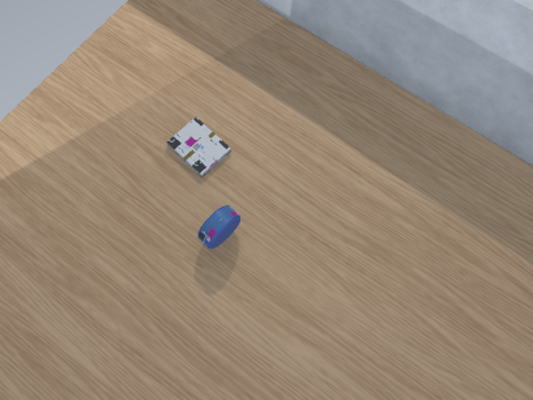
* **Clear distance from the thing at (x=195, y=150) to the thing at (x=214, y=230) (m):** 0.095
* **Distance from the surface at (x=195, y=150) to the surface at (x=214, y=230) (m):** 0.203
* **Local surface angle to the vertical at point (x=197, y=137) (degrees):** 90
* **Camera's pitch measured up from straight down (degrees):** 20
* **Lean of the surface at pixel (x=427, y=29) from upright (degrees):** 0
